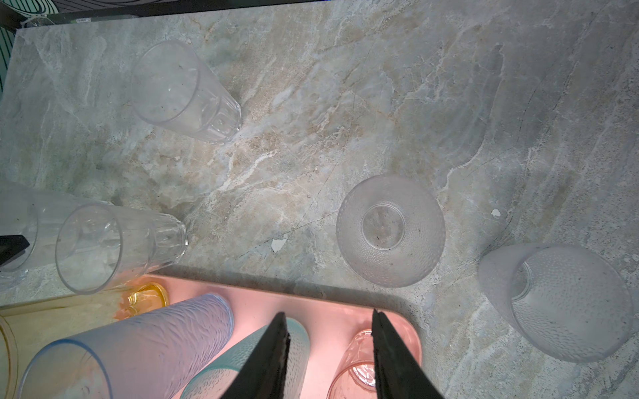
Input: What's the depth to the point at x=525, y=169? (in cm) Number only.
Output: 24.2
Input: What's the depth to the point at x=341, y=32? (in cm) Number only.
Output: 29.4
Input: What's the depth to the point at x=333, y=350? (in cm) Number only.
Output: 25.2
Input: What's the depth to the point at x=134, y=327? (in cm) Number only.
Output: 17.7
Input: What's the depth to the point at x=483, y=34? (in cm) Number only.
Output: 26.4
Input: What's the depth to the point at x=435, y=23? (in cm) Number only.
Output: 27.5
